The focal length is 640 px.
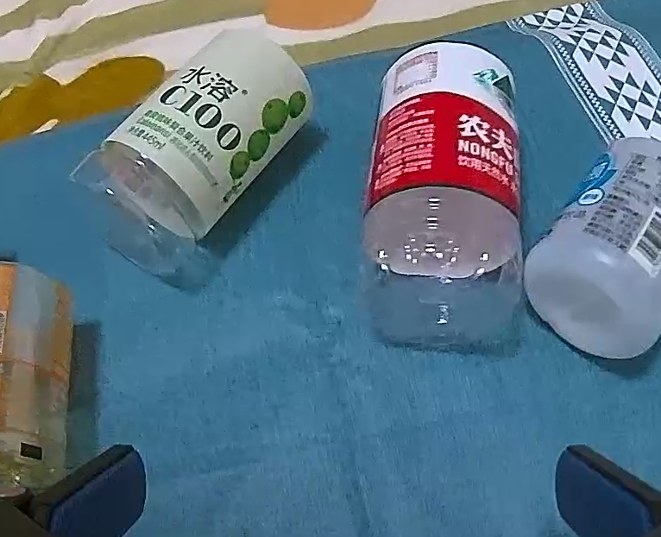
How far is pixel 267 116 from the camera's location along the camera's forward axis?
0.27m

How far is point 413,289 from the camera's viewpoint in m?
0.23

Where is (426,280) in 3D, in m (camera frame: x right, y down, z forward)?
(0.034, 0.004, 0.229)

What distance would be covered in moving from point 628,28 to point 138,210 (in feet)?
1.03

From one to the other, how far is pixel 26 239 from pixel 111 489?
0.23 m

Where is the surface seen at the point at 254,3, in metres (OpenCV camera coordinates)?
(-0.087, -0.300, 0.685)

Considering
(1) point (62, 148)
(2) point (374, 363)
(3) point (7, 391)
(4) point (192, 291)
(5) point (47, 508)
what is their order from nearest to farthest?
(5) point (47, 508) < (3) point (7, 391) < (2) point (374, 363) < (4) point (192, 291) < (1) point (62, 148)

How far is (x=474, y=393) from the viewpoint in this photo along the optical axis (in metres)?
0.24

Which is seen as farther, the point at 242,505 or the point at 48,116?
the point at 48,116

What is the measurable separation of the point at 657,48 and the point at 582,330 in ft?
0.72

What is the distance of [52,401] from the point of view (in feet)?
0.73

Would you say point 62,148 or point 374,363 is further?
point 62,148

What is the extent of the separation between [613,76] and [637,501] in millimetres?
301

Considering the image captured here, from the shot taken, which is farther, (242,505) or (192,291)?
(192,291)

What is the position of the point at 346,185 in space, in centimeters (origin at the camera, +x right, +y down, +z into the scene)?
(0.7, -3.9, 30.2)

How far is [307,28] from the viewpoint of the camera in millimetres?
653

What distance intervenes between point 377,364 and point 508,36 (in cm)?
22.3

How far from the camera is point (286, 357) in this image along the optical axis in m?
0.26

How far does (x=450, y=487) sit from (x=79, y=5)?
2.429 ft

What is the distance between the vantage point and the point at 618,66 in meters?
0.33

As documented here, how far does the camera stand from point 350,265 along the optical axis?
0.28 m

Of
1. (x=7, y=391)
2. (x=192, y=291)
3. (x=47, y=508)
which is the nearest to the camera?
(x=47, y=508)

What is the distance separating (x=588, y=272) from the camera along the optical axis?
21.0 cm
